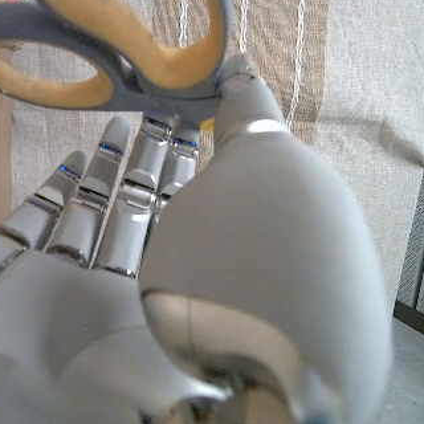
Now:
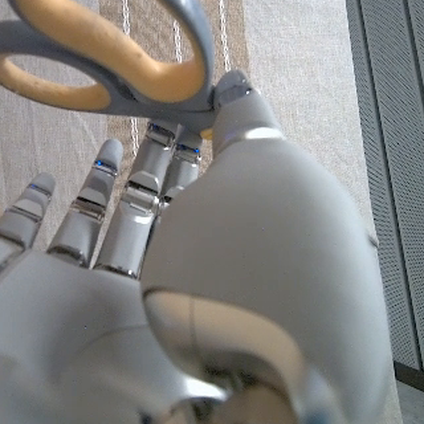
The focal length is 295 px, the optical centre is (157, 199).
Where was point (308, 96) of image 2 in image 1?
out of view
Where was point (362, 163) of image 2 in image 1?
out of view
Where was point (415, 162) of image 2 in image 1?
out of view
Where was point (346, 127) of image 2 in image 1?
out of view
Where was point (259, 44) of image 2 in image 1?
out of view
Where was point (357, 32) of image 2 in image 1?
out of view
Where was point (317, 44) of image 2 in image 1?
out of view
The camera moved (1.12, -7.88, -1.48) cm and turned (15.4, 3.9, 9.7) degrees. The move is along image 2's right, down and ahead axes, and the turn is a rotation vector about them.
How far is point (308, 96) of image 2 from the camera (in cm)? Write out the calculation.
Match in image 1: out of view, so can't triangulate
Estimated depth ≈ 67.8 cm
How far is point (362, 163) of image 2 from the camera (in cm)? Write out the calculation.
Match in image 1: out of view, so can't triangulate
Estimated depth ≈ 68.9 cm
